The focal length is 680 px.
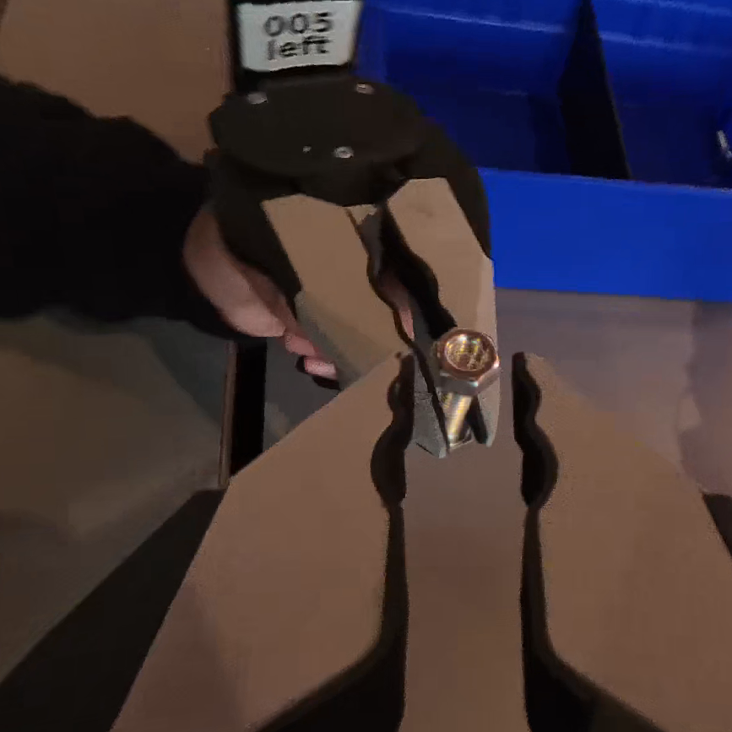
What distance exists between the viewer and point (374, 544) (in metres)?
0.085

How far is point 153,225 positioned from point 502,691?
272 mm

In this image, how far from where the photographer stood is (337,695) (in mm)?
66

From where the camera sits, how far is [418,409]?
192mm

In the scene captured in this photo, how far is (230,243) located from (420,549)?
0.177 meters

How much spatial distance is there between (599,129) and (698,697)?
1.362 feet

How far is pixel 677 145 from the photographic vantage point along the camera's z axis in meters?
0.502

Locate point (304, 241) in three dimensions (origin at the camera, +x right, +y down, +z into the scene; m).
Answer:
(-0.017, -0.038, 0.221)

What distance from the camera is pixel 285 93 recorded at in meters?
0.264

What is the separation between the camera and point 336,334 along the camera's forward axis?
0.665 feet

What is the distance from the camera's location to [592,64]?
1.436ft

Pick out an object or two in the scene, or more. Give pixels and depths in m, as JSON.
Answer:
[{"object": "blue bin", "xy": [664, 228], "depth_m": 0.355}, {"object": "bolt", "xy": [458, 399], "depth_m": 0.182}, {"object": "dark divider", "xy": [599, 105], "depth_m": 0.424}]

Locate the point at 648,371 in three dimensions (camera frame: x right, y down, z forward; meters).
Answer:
(0.173, 0.003, 0.393)

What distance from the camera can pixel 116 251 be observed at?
35.5cm
